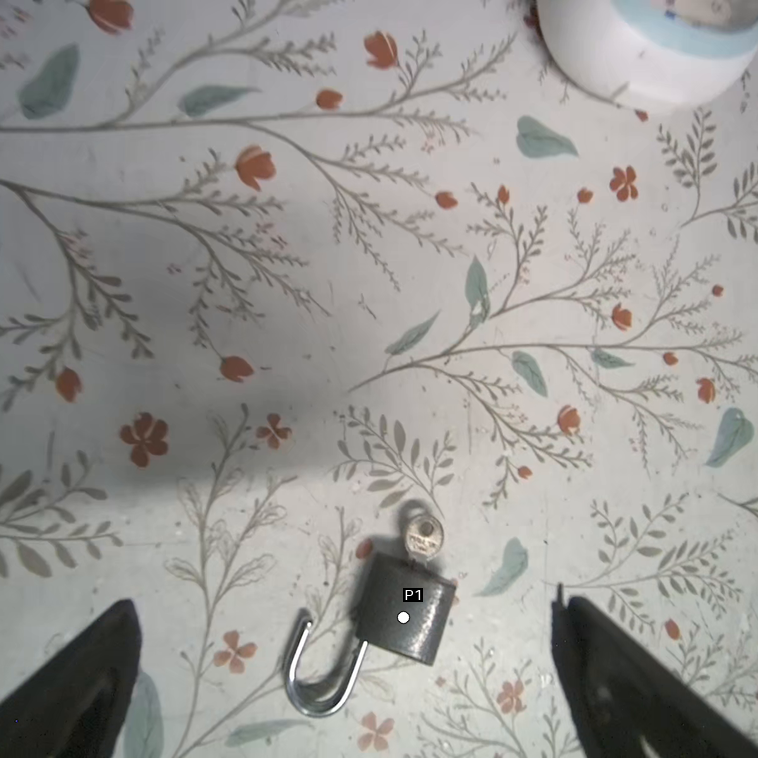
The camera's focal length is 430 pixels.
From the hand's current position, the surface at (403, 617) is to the right.
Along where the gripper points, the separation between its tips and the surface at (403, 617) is 4.5 centimetres.
